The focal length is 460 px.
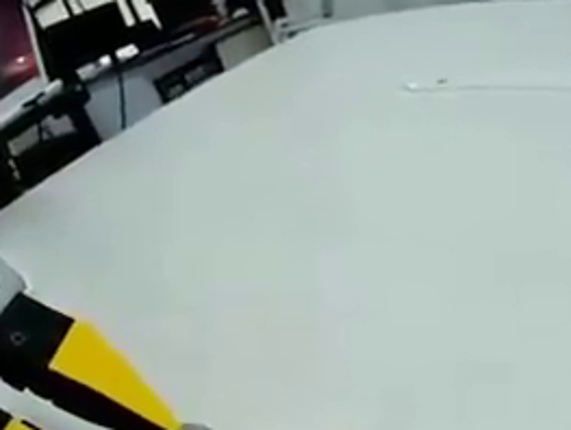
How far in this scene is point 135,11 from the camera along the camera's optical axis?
12.080 feet

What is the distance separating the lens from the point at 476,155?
0.285 metres

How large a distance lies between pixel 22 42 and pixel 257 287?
0.597 m

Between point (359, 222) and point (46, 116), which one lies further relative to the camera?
point (46, 116)

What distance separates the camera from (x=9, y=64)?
0.647m

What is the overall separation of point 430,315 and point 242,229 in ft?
0.475

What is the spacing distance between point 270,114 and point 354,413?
404 millimetres

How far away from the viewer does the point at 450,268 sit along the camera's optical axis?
201 millimetres

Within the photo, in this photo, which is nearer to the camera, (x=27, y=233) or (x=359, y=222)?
(x=359, y=222)

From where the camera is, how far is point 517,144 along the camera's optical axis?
0.284 meters

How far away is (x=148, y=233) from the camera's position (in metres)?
0.323

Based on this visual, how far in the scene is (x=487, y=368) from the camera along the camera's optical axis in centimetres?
14.7

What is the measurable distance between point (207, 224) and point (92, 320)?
10.3 centimetres

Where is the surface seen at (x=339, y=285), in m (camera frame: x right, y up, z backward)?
(0.026, -0.032, -0.213)

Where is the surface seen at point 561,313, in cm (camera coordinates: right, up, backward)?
(11.2, -3.5, -15.6)

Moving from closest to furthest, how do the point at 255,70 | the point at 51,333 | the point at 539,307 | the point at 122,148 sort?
1. the point at 51,333
2. the point at 539,307
3. the point at 122,148
4. the point at 255,70

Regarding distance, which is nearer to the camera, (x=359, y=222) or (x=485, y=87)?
(x=359, y=222)

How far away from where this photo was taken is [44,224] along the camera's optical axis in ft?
1.381

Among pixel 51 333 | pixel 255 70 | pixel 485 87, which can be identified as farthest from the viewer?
pixel 255 70

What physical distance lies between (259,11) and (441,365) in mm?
2477

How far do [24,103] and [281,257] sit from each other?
0.511m

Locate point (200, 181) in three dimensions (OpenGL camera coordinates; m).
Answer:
(-0.071, 0.029, -0.384)

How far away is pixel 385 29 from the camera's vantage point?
0.808 metres
